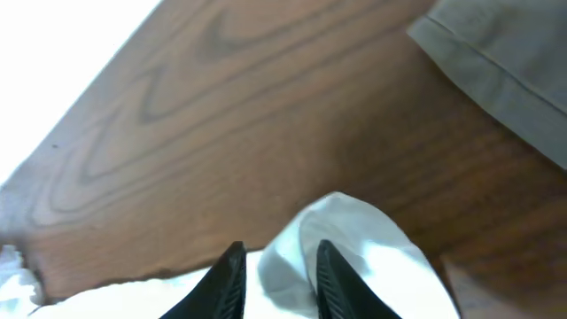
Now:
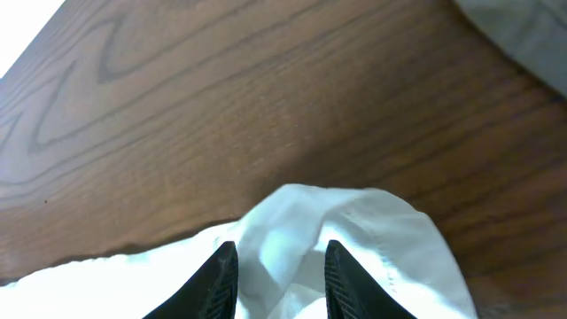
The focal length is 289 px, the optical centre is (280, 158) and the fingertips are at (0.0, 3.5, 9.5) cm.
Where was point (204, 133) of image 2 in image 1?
[228, 172]
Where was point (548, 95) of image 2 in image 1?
[523, 146]
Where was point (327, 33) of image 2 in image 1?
[333, 87]
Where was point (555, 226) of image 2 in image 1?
[536, 264]
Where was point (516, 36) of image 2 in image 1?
[488, 96]
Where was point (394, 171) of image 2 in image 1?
[394, 210]
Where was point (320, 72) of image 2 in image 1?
[327, 121]
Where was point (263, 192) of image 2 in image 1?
[281, 225]
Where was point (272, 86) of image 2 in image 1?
[286, 132]
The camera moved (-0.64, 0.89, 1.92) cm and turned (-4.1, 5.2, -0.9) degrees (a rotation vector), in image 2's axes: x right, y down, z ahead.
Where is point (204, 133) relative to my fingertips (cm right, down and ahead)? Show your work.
In image 1: (228, 172)
Lens distortion: small
With the camera's turn undone = (228, 172) rotated by (4.1, -5.2, 0.9) degrees = (200, 150)
Shift in y = 150 - 133 = 17 px
Pixels from centre = 150 - 158 = -8 px
Depth = (focal length * move down - pixels from centre * move ahead) / shift = (289 * 0.89 - (-8) * 1.92) / 17 = (257.21 - (-15.36)) / 17 = 272.57 / 17 = 16.0 cm
Right of the camera = (x - centre x) * depth / focal length = (204 - 280) * 16.0 / 289 = -4.2 cm
Down from the camera = (y - centre y) * depth / focal length = (133 - 158) * 16.0 / 289 = -1.4 cm
Offset = (right, down, depth) - fingertips = (-4.2, -1.4, 16.0) - (0.0, 3.5, 9.5) = (-4.2, -4.9, 6.5) cm
If I closed now, would that point be between the fingertips? no
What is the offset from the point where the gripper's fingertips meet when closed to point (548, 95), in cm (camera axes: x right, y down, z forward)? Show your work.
In image 1: (523, 146)
Lens distortion: small
With the camera's turn undone = (523, 146) rotated by (4.1, -5.2, 0.9) degrees = (483, 130)
Shift in x = 483 - 548 = -65 px
Pixels from centre = 483 - 280 = 203 px
Depth = (focal length * move right - pixels from centre * move ahead) / shift = (289 * (-0.64) - 203 * 1.92) / (-65) = (-184.96 - 389.76) / (-65) = -574.72 / (-65) = 8.8 cm
Right of the camera = (x - centre x) * depth / focal length = (548 - 280) * 8.8 / 289 = 8.2 cm
Down from the camera = (y - centre y) * depth / focal length = (95 - 158) * 8.8 / 289 = -1.9 cm
Offset = (right, down, depth) - fingertips = (8.2, -1.9, 8.8) - (0.0, 3.5, 9.5) = (8.2, -5.4, -0.7) cm
If I closed now, would that point be between the fingertips? no
